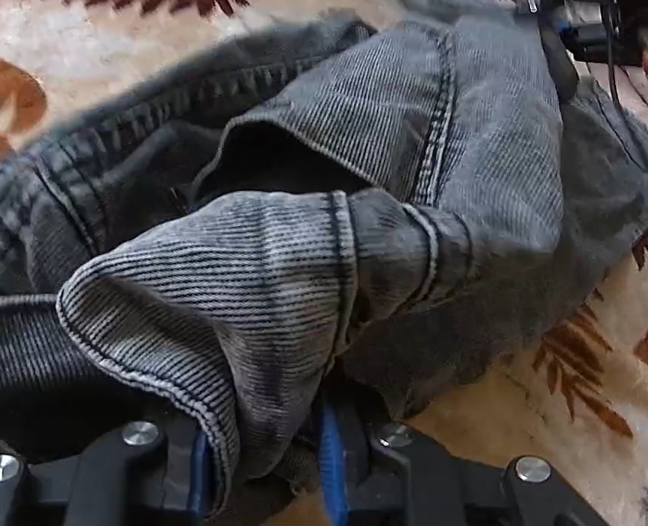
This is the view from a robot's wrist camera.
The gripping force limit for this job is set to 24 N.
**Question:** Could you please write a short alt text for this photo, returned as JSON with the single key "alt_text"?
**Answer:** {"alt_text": "Robot gripper jaws beside a crumpled garment on a patterned fabric surface"}

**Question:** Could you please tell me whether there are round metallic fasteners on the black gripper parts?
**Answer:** Yes, there are round silver-coloured fasteners on the black gripper parts.

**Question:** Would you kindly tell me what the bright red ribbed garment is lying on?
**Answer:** The garment is grey, not red; it's on a leaf-patterned surface.

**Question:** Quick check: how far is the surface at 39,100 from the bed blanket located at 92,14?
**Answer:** 8.3 cm

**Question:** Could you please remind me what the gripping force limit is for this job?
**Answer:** The gripping force limit for this job is 24 N.

